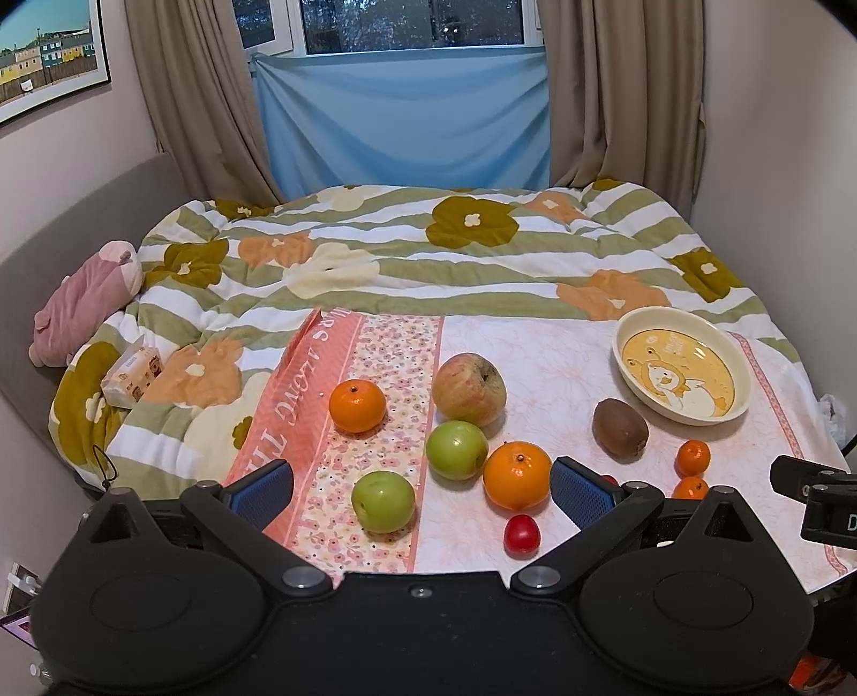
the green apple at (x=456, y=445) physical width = 0.054 m.
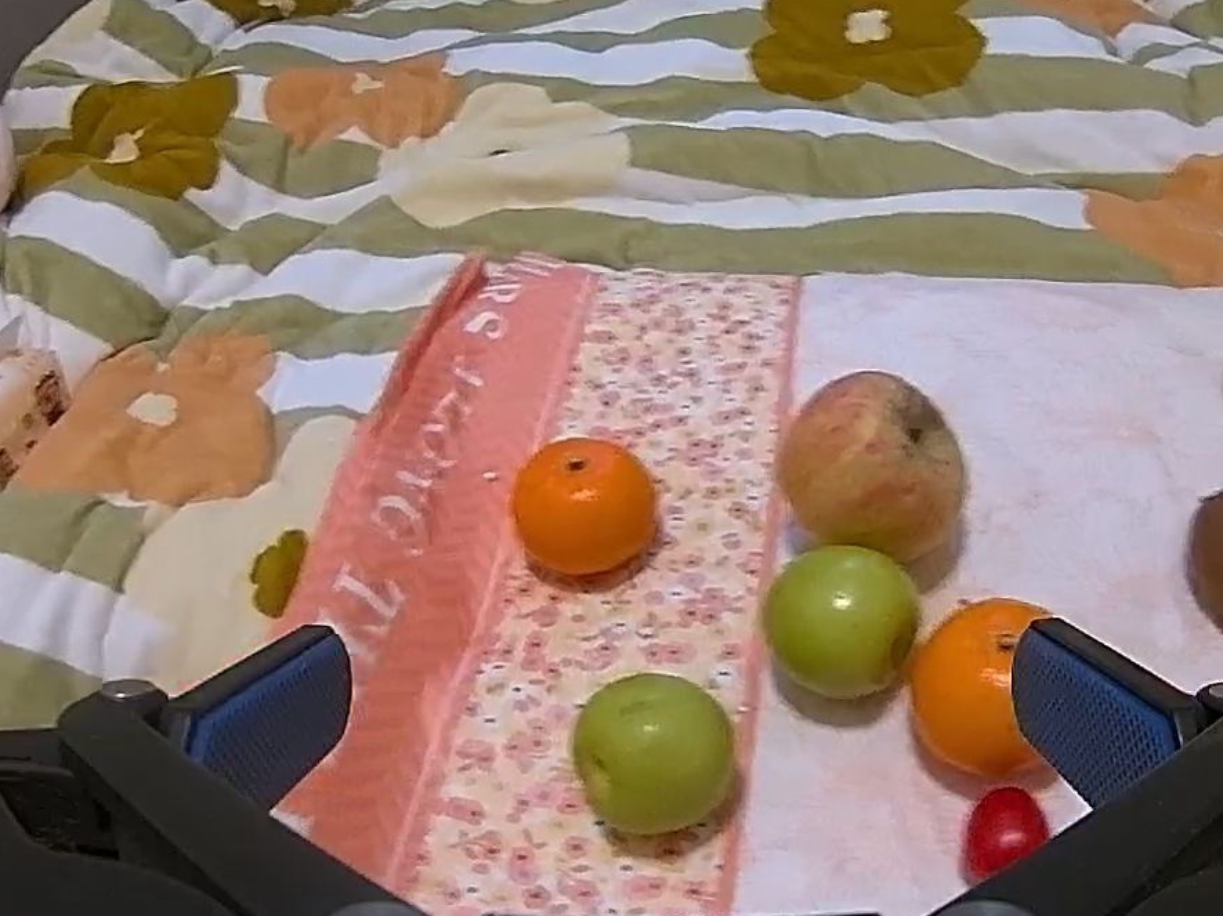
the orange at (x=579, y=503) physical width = 0.056 m.
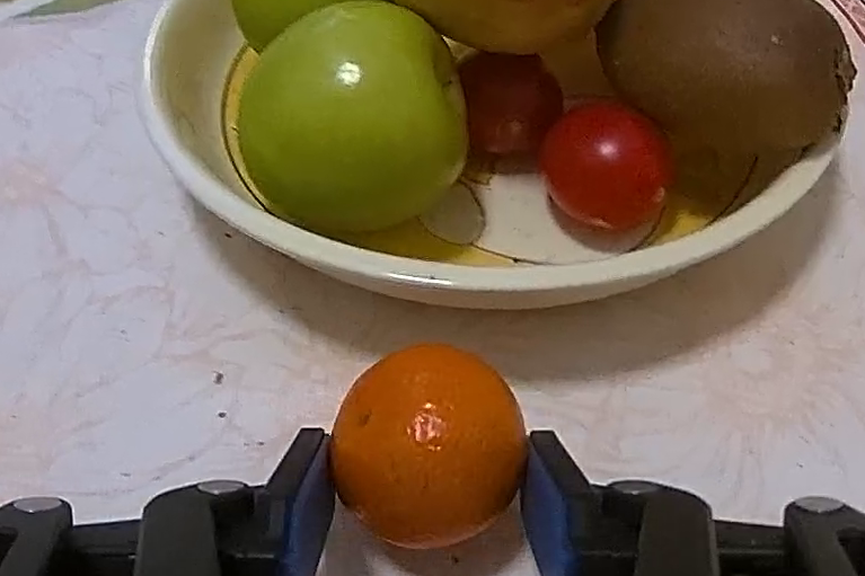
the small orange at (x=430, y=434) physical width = 0.032 m.
